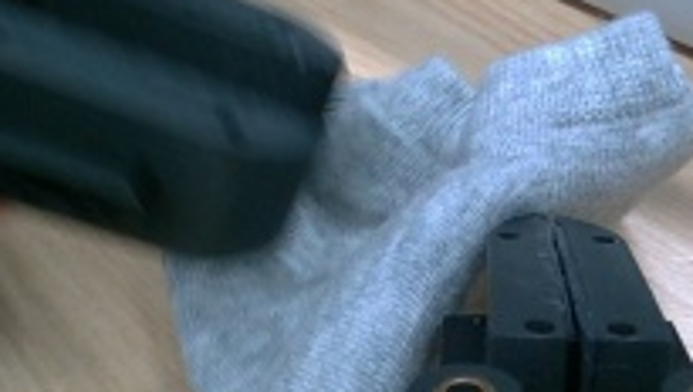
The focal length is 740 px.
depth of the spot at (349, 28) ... 7.9 in.
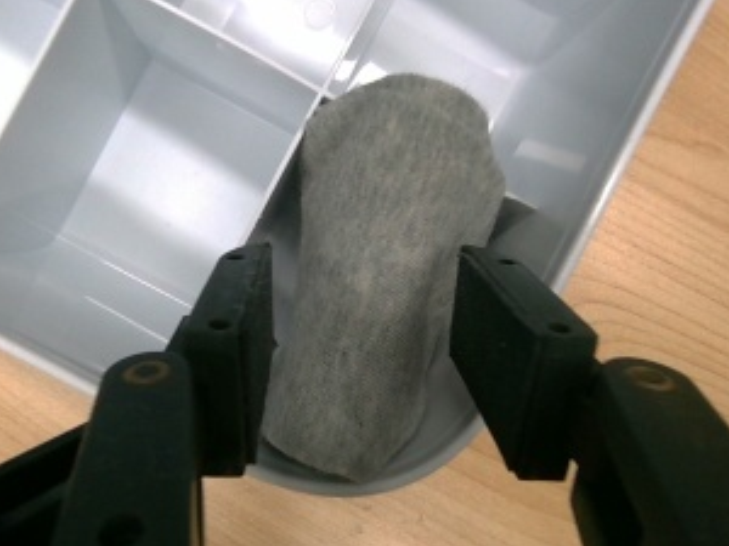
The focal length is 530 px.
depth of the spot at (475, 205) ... 4.4 in.
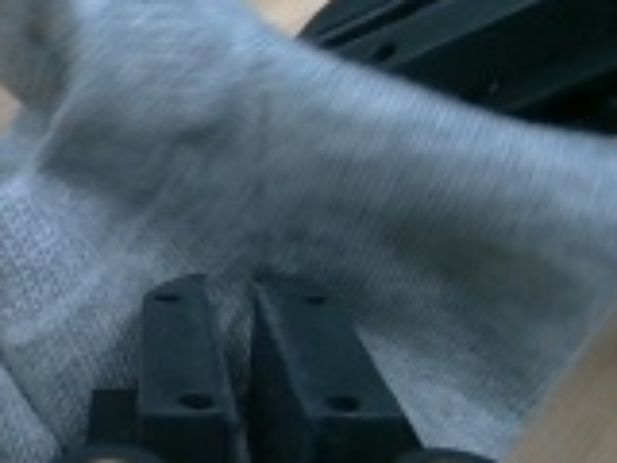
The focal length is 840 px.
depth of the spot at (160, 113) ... 3.3 in.
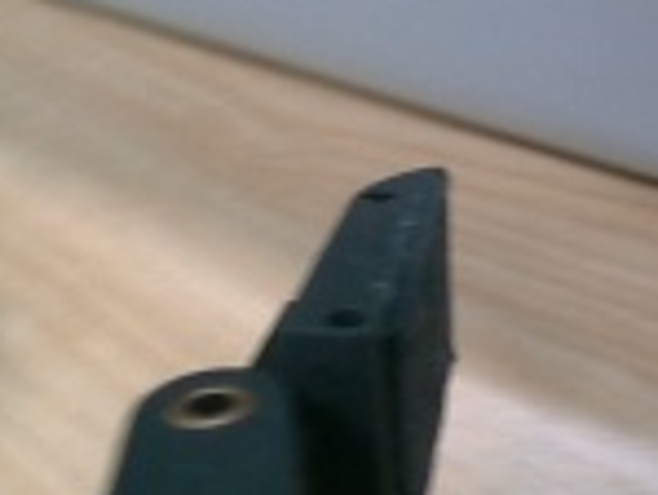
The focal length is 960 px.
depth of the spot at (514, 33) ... 6.0 in.
